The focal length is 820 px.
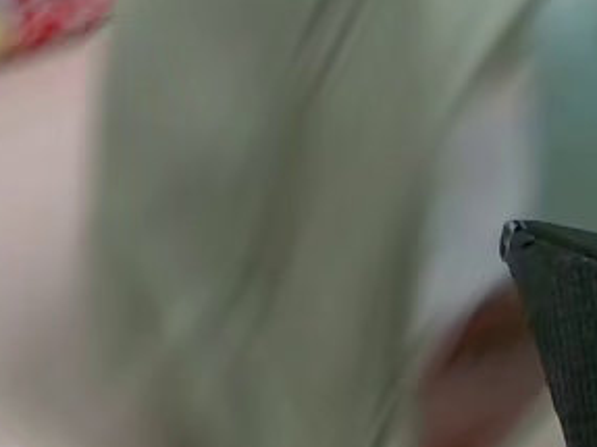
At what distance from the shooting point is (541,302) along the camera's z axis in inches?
4.08

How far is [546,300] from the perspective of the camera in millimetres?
102

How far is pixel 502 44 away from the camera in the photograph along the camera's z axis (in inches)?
4.85

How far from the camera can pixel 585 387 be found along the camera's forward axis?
9.2 centimetres

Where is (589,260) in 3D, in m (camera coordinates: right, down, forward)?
(0.030, 0.004, 0.093)

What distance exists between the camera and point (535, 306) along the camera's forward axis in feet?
0.347

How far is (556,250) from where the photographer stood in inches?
3.95

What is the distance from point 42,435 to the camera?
0.710 feet

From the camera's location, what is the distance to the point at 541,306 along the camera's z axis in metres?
0.104

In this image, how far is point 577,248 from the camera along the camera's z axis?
0.096 m
